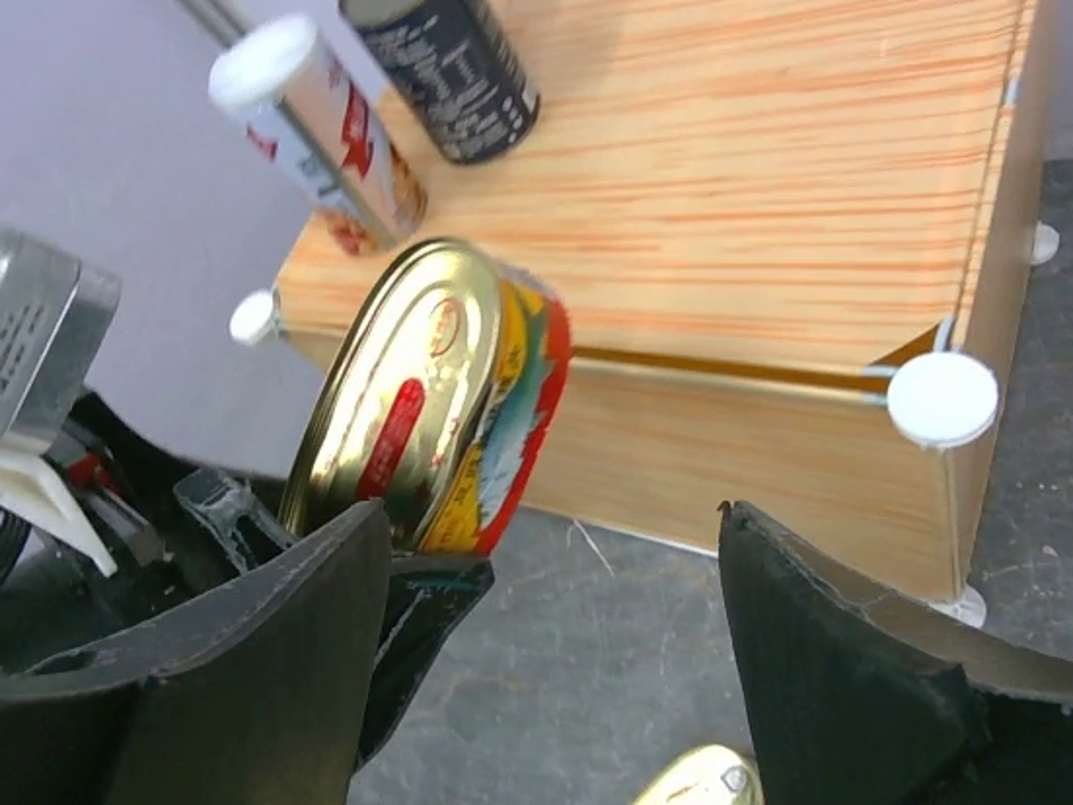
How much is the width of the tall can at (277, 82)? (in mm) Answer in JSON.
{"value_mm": 61}

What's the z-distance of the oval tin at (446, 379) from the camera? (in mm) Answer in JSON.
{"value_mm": 248}

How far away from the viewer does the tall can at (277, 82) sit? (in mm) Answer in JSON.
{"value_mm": 374}

